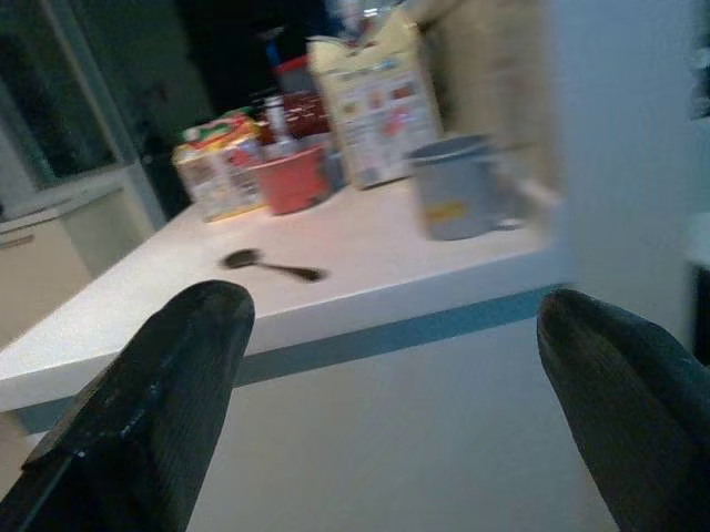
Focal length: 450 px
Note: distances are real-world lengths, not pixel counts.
Any idea how far the spot at (62,385) is from the spot at (408,443)?
32.6 centimetres or so.
Determine the distance from the spot at (362,38) to the spot at (371,366).
49.9 centimetres
Which is at a greater distance from the camera, the spot at (362,38) or the spot at (62,385)?
That would be the spot at (362,38).
Which is further into the scene, the spot at (626,292) or the spot at (184,517)?
The spot at (626,292), I'd say.
